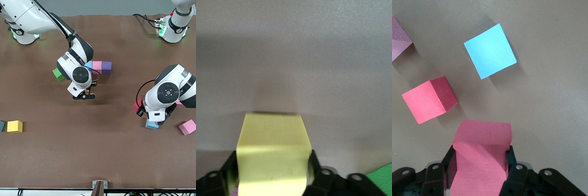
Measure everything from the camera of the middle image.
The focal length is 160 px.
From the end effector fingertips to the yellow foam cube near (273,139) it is 3.5 centimetres.
